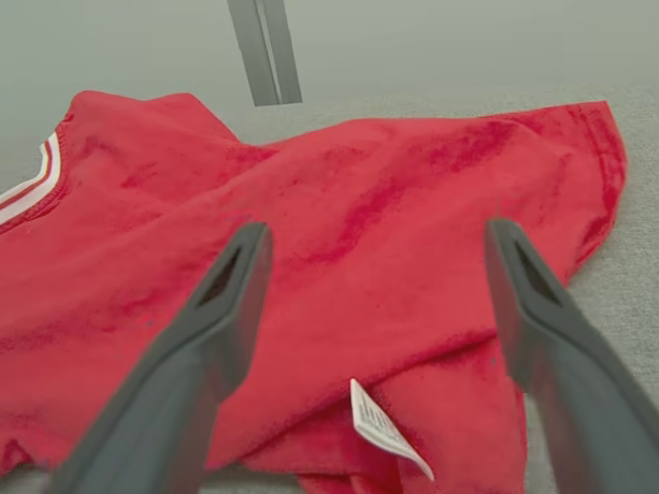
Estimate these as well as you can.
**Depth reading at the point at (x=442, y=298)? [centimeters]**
21.6

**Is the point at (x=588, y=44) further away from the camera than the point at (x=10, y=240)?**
Yes

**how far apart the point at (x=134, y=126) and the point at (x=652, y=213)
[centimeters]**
31.7

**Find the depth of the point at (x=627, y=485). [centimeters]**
6.0

